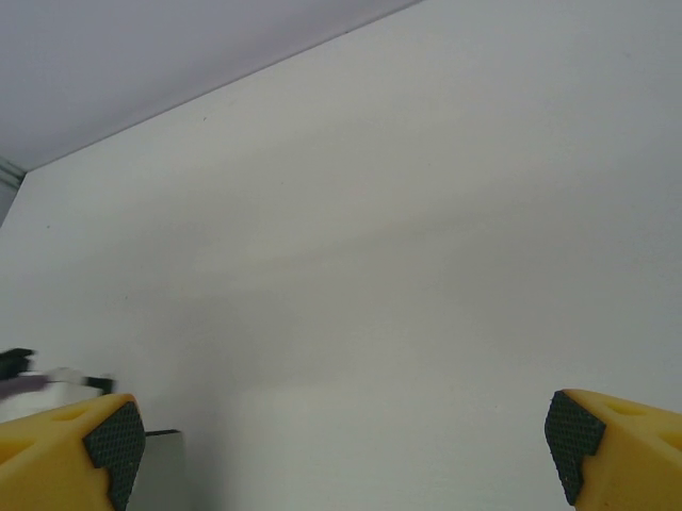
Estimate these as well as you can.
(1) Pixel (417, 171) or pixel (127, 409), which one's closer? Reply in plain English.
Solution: That's pixel (127, 409).
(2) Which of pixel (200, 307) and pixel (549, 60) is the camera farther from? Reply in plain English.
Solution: The farther one is pixel (200, 307).
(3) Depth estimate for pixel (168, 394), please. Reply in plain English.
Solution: Its depth is about 363 millimeters.
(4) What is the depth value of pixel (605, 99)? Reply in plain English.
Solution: Its depth is about 300 millimeters.
